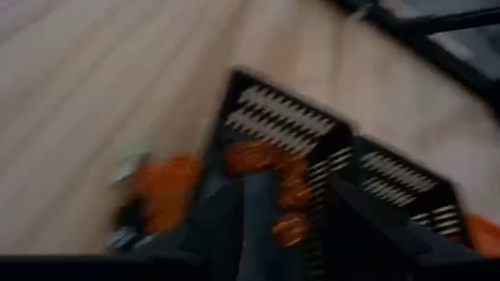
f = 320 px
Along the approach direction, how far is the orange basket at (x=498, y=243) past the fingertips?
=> About 13.5 centimeters.
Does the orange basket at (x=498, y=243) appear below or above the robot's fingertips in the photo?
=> Below.
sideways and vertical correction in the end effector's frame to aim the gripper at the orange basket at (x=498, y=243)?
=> 20.0 centimeters to the right / 12.8 centimeters down.
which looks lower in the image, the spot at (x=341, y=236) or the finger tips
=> The spot at (x=341, y=236).
